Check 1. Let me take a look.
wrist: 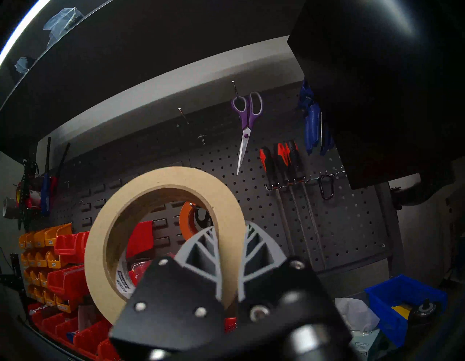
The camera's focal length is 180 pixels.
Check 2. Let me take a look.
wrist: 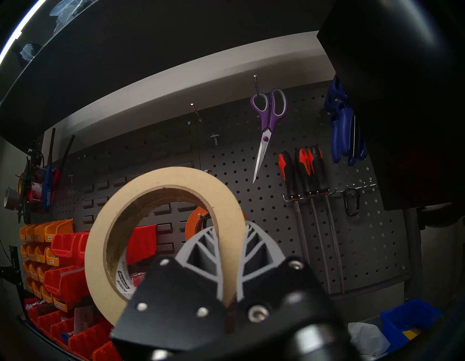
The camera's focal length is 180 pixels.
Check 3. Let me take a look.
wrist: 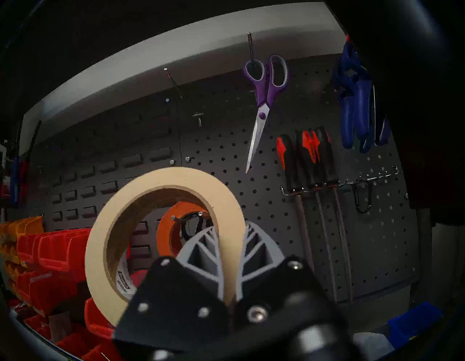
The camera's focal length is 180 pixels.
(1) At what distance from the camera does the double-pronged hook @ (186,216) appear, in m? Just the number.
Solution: 0.227
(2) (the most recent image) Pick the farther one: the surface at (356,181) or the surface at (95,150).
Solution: surface at (95,150)
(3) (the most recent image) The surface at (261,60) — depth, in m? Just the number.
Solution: 0.491
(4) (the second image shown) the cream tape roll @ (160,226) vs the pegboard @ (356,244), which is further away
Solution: cream tape roll
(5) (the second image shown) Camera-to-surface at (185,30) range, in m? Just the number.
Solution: 0.411
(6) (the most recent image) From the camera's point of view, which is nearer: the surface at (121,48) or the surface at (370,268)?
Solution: surface at (370,268)
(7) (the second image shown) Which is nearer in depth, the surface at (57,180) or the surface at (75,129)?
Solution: surface at (57,180)
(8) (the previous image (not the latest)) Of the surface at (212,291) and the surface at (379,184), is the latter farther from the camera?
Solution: Yes.
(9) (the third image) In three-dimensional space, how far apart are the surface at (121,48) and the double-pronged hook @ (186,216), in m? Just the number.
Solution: 0.530
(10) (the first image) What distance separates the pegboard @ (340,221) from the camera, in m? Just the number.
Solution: 0.399
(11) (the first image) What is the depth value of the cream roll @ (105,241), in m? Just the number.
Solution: 0.103
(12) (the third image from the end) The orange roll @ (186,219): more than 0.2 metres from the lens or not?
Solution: Yes.
